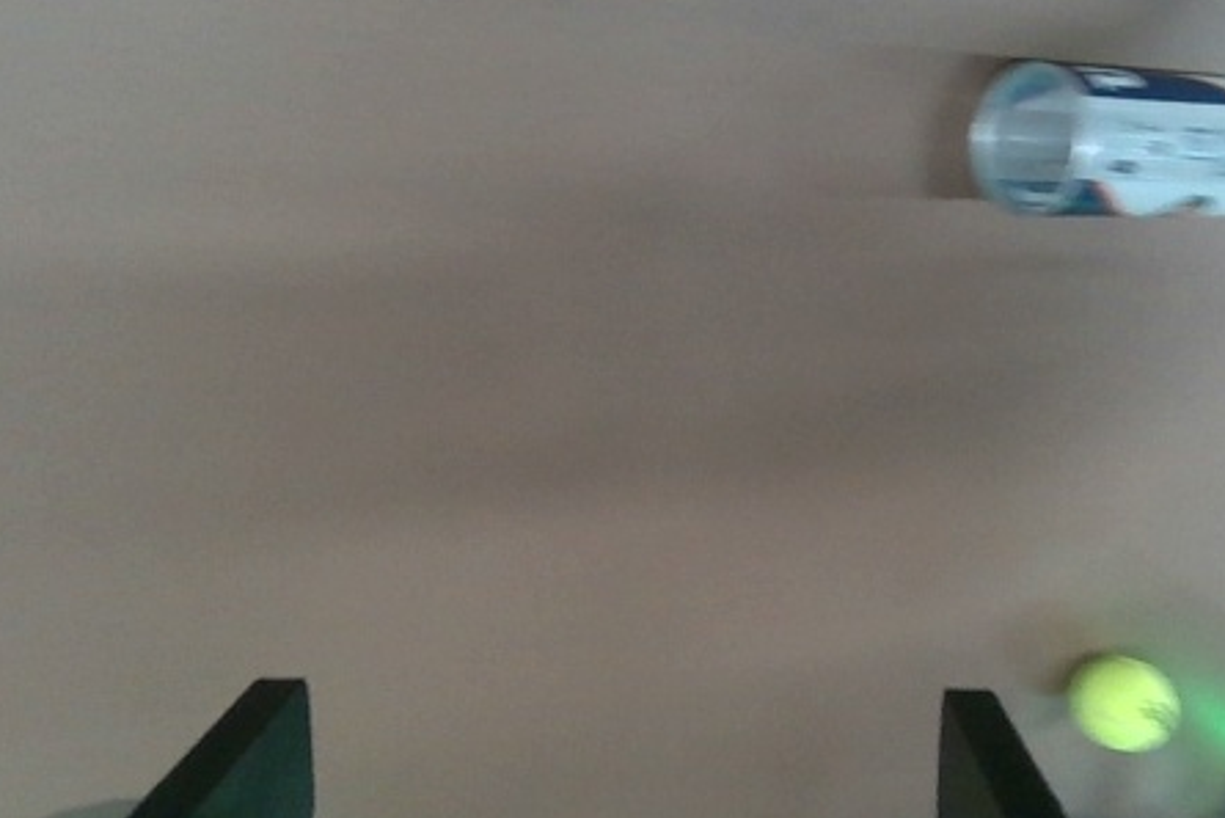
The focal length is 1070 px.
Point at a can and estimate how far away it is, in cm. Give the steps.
Position in the image: (1171, 141)
Edge pixels: (1147, 216), (1160, 71)
Apparent span = √((1160 − 1147)² + (216 − 71)²) = 146 px
True span ≈ 7.2 cm
Depth = focal length × true span ÷ apparent span = 1070 × 7.2 ÷ 146 = 52.8 cm
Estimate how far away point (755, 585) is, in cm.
63.2
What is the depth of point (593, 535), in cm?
56.8
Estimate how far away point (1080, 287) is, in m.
0.637
